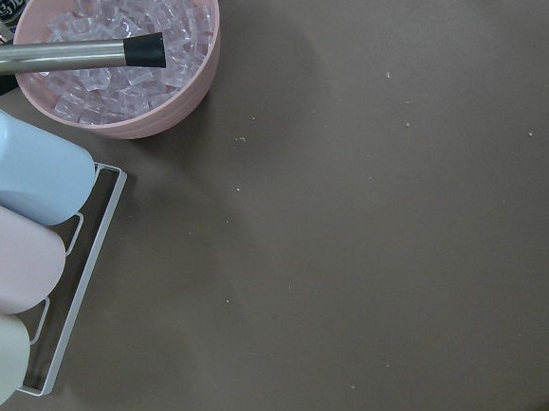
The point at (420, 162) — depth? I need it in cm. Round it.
43 cm
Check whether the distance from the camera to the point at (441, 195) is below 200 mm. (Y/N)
N
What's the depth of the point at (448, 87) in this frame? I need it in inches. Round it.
18 in
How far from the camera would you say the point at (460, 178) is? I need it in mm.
423 mm
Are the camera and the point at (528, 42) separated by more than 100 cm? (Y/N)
N
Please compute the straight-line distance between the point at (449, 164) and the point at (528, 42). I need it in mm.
158 mm
